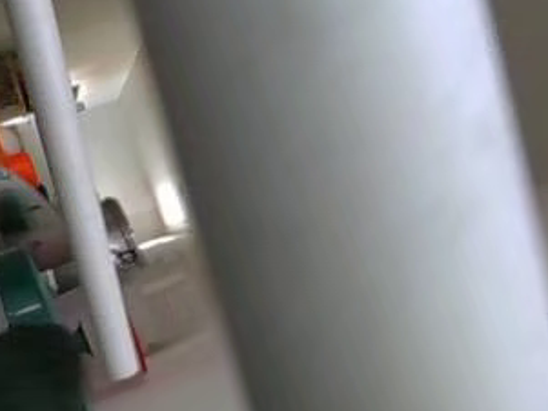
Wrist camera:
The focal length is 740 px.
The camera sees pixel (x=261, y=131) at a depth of 7 cm.
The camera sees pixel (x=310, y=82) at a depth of 7 cm.
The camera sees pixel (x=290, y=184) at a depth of 7 cm.
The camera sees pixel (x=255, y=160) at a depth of 7 cm.
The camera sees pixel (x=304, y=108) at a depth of 7 cm.
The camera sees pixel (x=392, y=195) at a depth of 7 cm.
